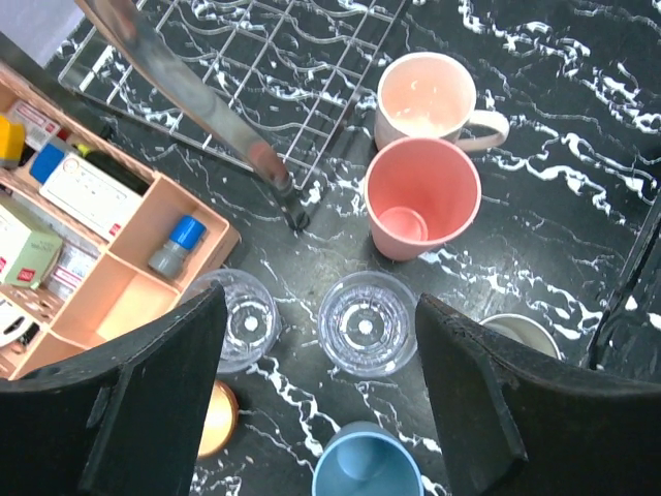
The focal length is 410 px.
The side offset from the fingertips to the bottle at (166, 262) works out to 0.155 meters left.
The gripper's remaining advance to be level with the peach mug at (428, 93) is 0.299 meters.
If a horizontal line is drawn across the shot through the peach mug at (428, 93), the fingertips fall below it.
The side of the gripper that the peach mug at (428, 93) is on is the right.
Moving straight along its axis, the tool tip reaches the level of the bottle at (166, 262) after 0.167 meters.
